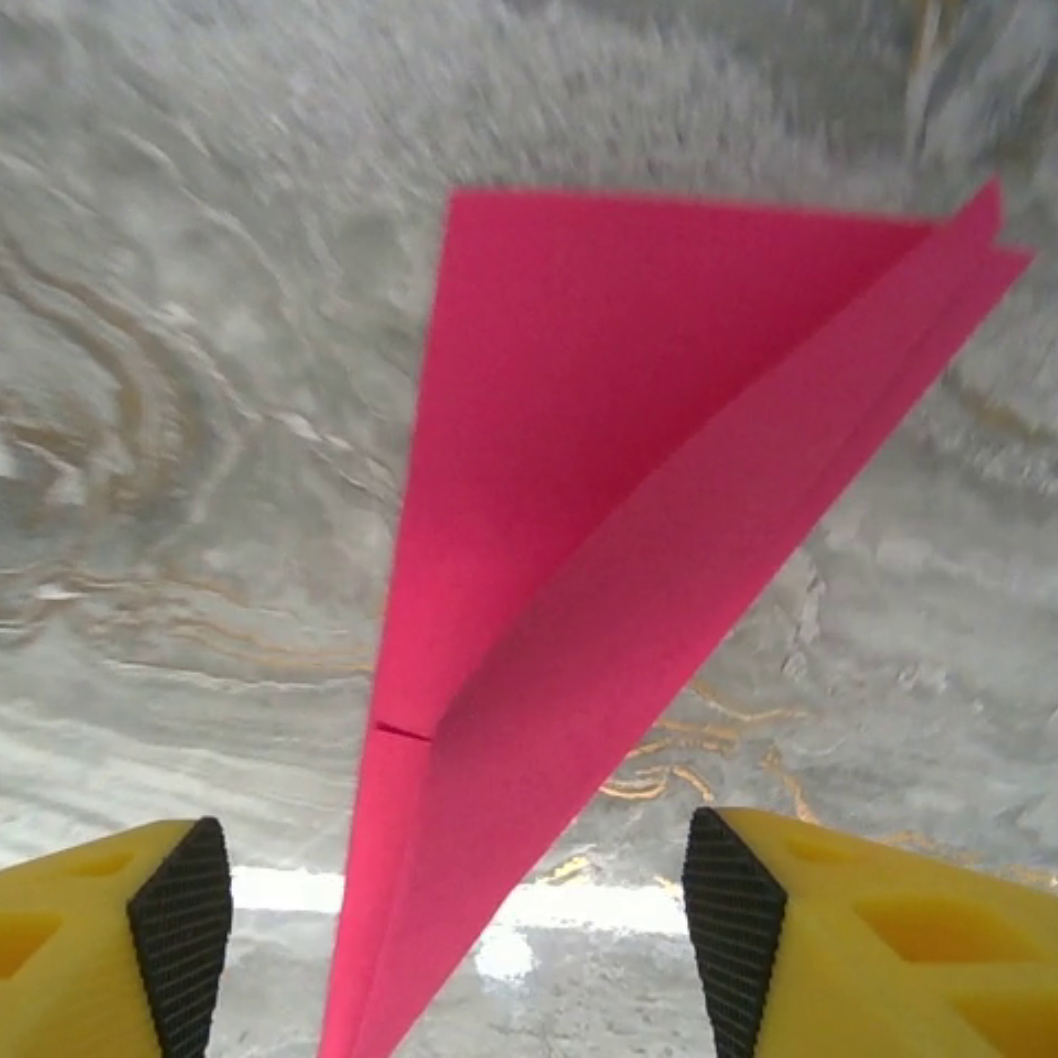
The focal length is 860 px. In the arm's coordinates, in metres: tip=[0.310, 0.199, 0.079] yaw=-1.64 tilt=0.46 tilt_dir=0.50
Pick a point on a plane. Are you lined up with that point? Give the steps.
Plane: pixel (622, 530)
Where the gripper would land: (547, 703)
Error right in the image ≈ 0.014 m
Error up in the image ≈ 0.032 m
Image right, in the arm's axes = (cos(yaw), sin(yaw)) = (cos(-1.64), sin(-1.64)) = (-0.069, -0.998)
Image up, in the arm's axes = (-sin(yaw), cos(yaw)) = (0.998, -0.069)
Move = error right × image right + error up × image up = 0.014 × (-0.069, -0.998) + 0.032 × (0.998, -0.069) = (0.031, -0.016) m
Target = tip + move = (0.310, 0.199) + (0.031, -0.016) = (0.341, 0.183) m
Distance to move = √(0.031² + (-0.016)²) = 0.035 m
Lined up (within 0.02 m)? 0.035 ≥ 0.02, so no
